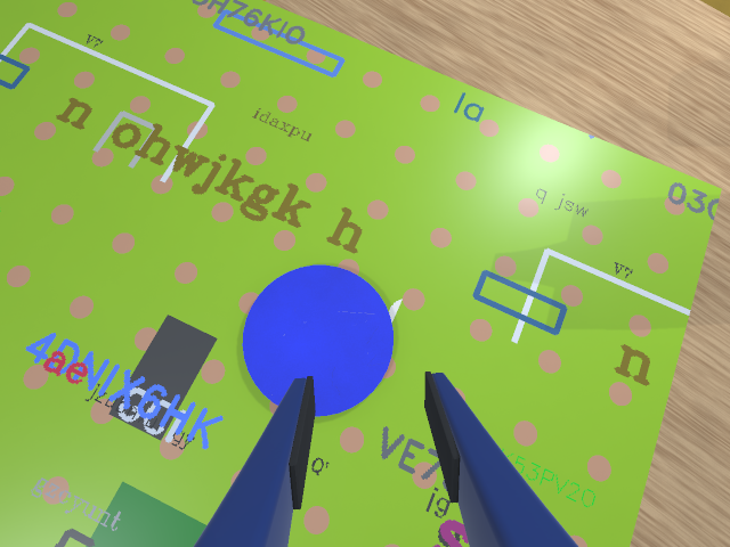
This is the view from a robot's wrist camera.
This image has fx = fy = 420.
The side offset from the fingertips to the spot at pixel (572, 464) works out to 12 cm to the right.
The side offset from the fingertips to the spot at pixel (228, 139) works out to 9 cm to the left.
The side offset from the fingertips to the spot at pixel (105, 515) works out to 14 cm to the left.
